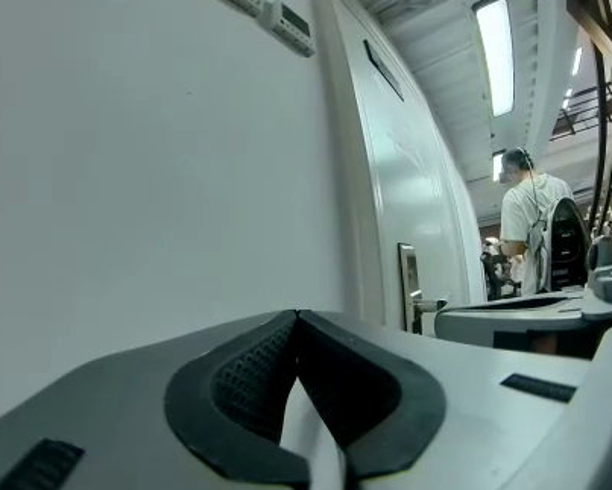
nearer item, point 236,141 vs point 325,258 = point 236,141
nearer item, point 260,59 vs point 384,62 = point 260,59
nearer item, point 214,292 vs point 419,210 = point 214,292
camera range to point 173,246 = 144 millimeters
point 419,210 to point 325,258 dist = 503 millimeters
